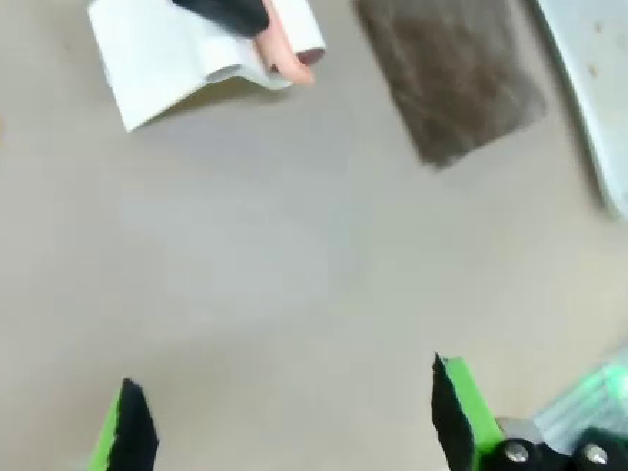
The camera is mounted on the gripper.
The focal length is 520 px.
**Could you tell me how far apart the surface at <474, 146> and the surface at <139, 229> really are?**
Going straight from the surface at <474, 146> to the surface at <139, 229> covers 28.3 cm.

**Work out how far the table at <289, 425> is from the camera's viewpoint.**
The distance between the lens and the table at <289, 425> is 37.3 cm.

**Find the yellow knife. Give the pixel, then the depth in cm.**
I don't see the yellow knife anywhere in the frame.

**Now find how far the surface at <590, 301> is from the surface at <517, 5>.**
The real-world distance between the surface at <517, 5> and the surface at <590, 301> is approximately 32.2 cm.

